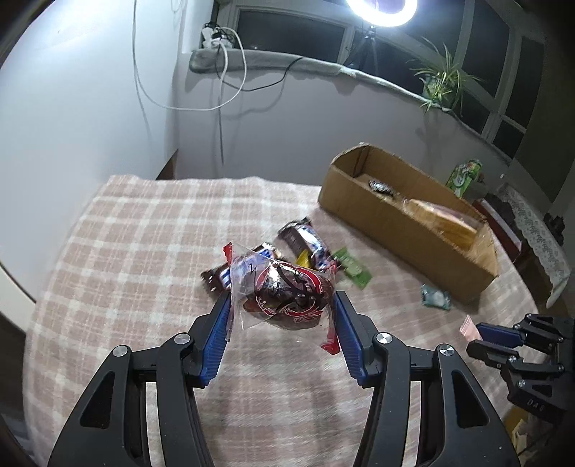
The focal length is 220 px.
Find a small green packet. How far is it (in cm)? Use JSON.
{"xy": [354, 269], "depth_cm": 21.7}
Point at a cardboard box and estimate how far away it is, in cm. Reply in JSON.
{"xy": [464, 273], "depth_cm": 18.6}
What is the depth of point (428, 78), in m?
0.523
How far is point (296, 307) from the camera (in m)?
0.102
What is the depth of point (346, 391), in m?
0.133
